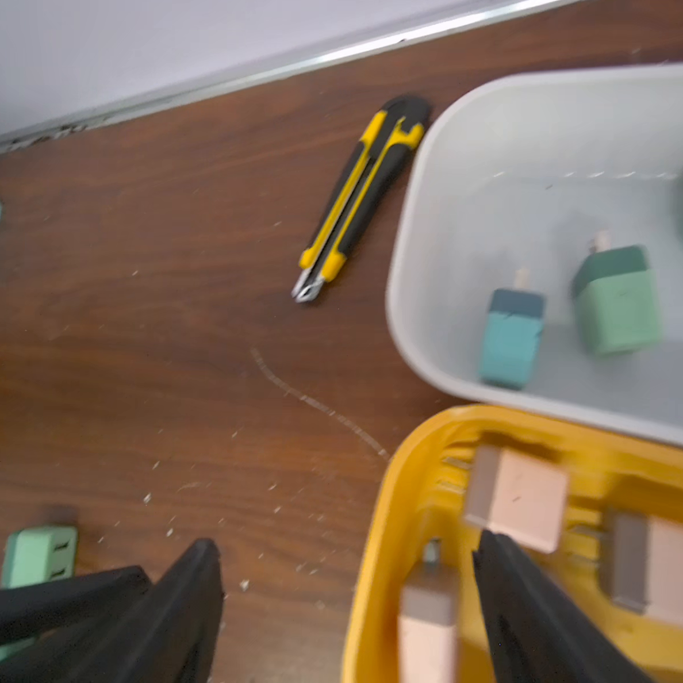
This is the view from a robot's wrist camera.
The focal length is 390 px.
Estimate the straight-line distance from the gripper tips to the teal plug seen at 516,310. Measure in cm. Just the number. 16.0
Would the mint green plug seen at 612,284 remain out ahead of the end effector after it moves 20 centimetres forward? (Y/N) N
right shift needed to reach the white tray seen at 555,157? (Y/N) Y
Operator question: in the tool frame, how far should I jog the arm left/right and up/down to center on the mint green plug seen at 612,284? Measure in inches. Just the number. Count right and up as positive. 5.3, 1.0
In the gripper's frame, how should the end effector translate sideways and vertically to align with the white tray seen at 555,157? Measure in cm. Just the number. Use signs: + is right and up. 12.9, 7.6
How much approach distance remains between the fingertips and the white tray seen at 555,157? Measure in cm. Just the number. 19.1
